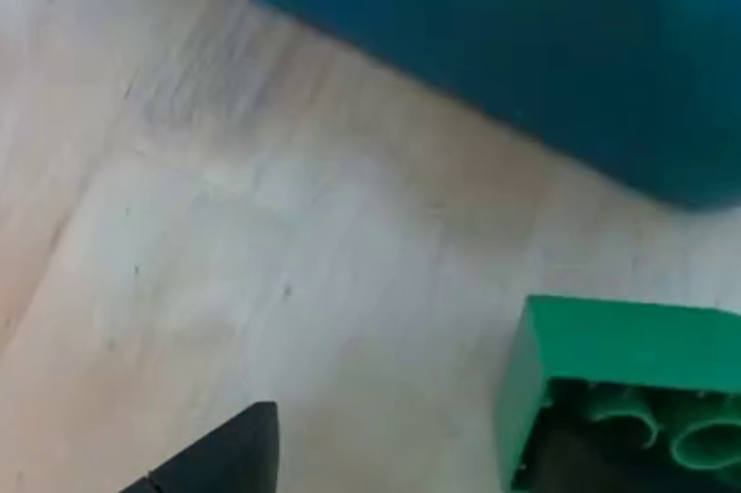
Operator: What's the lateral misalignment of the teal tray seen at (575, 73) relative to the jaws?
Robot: 2.6 centimeters right
